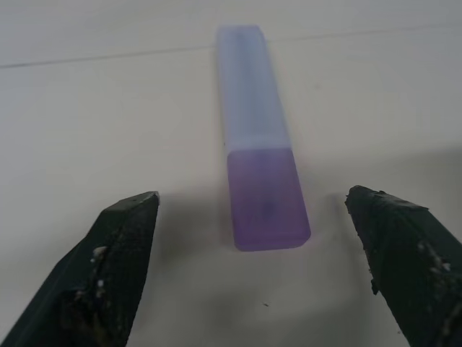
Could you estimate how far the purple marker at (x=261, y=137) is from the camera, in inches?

4.7

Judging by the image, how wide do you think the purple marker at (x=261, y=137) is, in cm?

2.7

